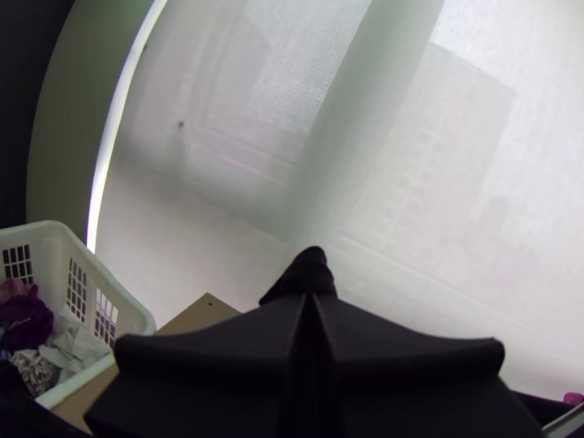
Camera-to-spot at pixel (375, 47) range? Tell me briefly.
It's 40.3cm away.
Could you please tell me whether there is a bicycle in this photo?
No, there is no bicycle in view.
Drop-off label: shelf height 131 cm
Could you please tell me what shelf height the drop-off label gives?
The label gives a shelf height of 131 cm.
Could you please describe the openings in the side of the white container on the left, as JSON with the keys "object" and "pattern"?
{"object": "white container", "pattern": "groups of narrow slots"}
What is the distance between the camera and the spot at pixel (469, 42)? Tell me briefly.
The depth is 35.1cm.
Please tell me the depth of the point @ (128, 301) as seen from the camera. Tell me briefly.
41.2cm from the camera.
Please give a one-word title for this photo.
Laundry
